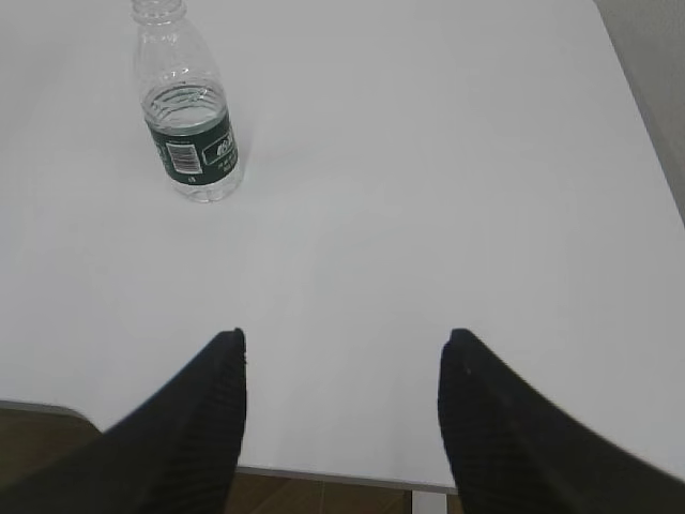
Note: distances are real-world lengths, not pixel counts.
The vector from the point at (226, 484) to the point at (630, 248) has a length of 39.7 centimetres.
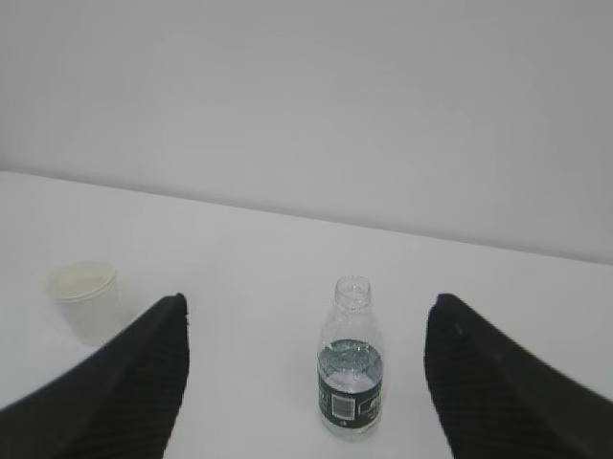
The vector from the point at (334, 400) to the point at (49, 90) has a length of 68.5 centimetres.
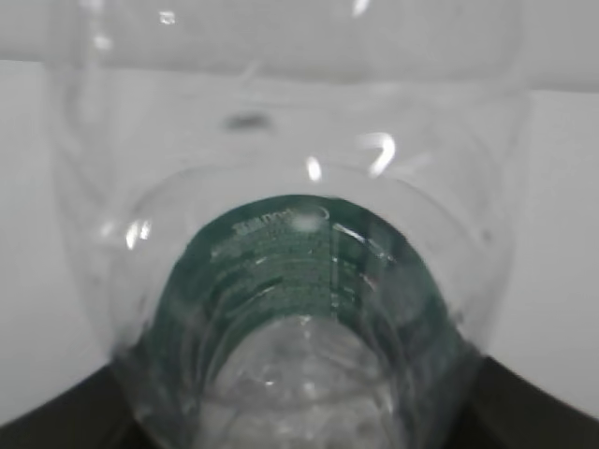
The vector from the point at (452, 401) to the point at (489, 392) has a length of 0.7 centimetres.
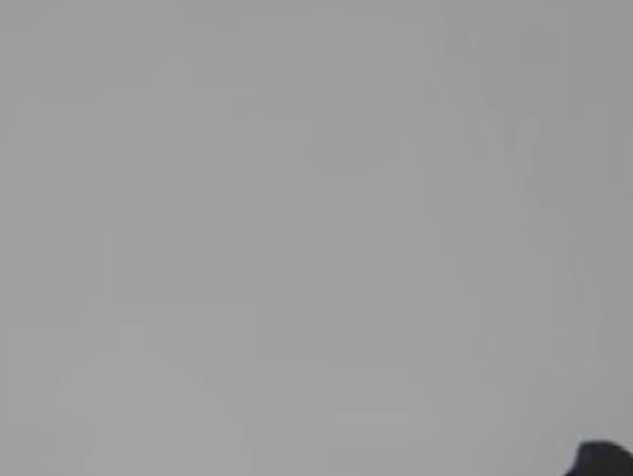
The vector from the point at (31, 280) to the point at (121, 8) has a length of 16.6 centimetres.
